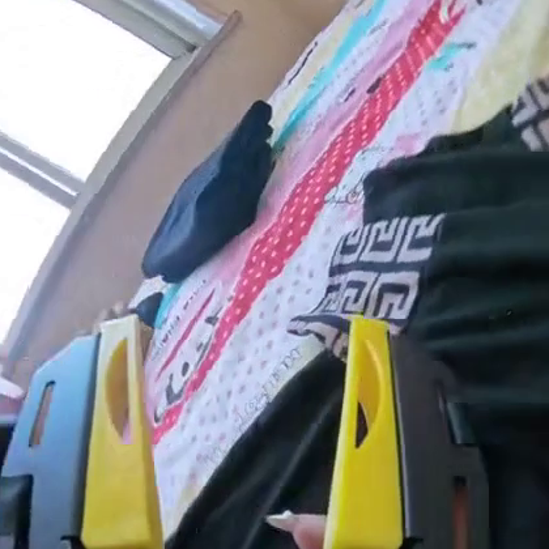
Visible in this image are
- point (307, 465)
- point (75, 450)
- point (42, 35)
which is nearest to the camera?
point (75, 450)

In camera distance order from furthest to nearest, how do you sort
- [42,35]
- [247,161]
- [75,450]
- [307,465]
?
[42,35] > [247,161] > [307,465] > [75,450]

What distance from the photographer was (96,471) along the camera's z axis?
0.200ft

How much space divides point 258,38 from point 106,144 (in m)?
0.75

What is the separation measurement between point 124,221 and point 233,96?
2.064ft

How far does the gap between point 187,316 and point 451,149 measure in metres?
0.44

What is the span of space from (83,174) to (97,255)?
0.40 meters

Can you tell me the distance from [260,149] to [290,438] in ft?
1.80

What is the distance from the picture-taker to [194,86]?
4.195 ft

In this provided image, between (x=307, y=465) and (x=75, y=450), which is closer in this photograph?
(x=75, y=450)

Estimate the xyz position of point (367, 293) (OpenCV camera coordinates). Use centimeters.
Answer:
(6.4, 1.2, 24.6)

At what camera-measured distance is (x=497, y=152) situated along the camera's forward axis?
0.20 metres

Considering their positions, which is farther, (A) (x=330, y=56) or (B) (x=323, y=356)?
(A) (x=330, y=56)

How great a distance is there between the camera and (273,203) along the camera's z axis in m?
0.52

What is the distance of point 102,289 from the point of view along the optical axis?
1.28 metres

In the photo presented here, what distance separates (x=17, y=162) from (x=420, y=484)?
1.67 m

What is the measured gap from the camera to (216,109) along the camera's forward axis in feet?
4.30

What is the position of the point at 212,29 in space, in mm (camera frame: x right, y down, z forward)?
(-222, -995, 1293)

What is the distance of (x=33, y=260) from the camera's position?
4.382ft

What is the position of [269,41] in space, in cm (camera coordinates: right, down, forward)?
(0.1, -94.2, 132.7)

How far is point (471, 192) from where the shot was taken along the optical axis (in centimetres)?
20.7

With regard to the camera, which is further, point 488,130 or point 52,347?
point 52,347

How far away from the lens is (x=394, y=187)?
0.26 metres
